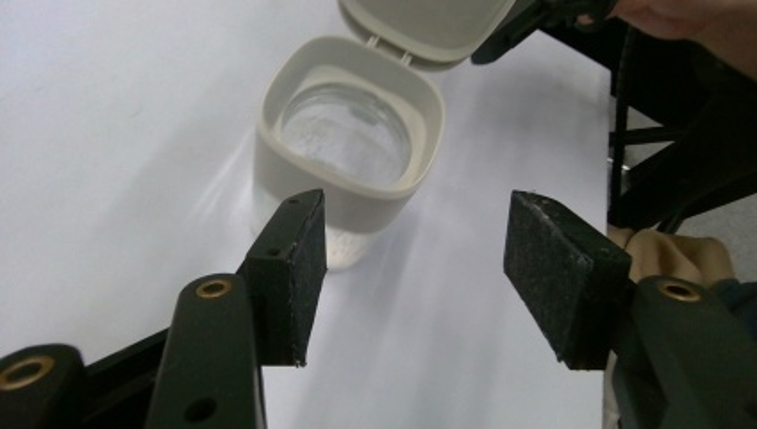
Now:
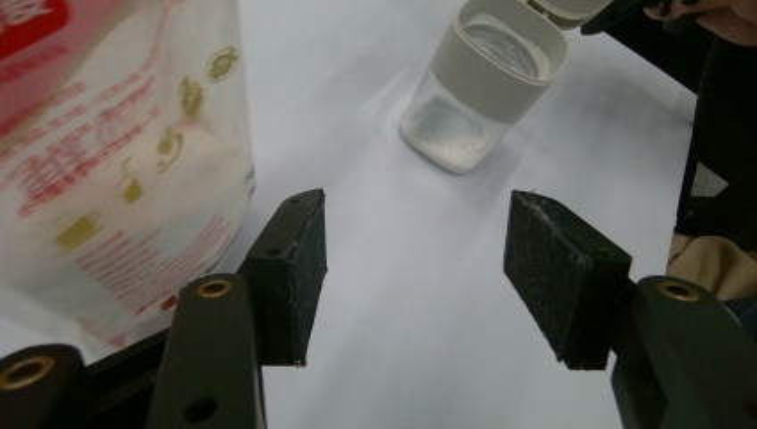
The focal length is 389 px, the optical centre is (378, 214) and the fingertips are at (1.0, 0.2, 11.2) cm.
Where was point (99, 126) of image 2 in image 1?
out of view
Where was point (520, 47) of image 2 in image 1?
[382, 103]
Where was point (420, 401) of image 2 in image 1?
out of view
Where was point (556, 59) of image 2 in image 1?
[432, 117]
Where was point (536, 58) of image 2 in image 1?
[405, 118]
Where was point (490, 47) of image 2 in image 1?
[343, 102]
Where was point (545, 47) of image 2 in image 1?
[414, 100]
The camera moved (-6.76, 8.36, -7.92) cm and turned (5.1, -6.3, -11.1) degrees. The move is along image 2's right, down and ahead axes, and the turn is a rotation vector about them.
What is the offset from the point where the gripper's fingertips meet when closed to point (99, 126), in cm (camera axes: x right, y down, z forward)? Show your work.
Match in image 1: out of view, so can't triangulate
Depth ≈ 11.3 cm
Right of the camera = (x - centre x) * depth / focal length = (99 - 378) * 11.3 / 389 = -8.1 cm
Down from the camera = (y - centre y) * depth / focal length = (126 - 214) * 11.3 / 389 = -2.6 cm
Offset = (right, down, depth) - fingertips = (-8.1, -2.6, 11.3) - (1.0, 0.2, 11.2) = (-9.1, -2.8, 0.1) cm
Would closing now pinch that exact spot? no
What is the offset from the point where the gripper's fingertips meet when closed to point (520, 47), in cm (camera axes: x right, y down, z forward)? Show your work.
Match in image 1: (382, 103)
Lens distortion: small
With the camera's turn undone = (382, 103) rotated by (-5.1, 6.3, 11.1) degrees = (442, 145)
Shift in y = 145 - 47 = 98 px
Pixels from centre = 145 - 214 = -69 px
Depth = (focal length * move down - pixels from centre * move ahead) / shift = (389 * 8.36 - (-69) * (-7.92)) / 98 = (3252.04 - 546.48) / 98 = 2705.56 / 98 = 27.6 cm
Right of the camera ≈ 10.1 cm
Down from the camera ≈ -12.0 cm
Offset = (right, down, depth) - fingertips = (10.1, -12.0, 27.6) - (1.0, 0.2, 11.2) = (9.1, -12.2, 16.4) cm
Would closing now pinch that exact spot? no
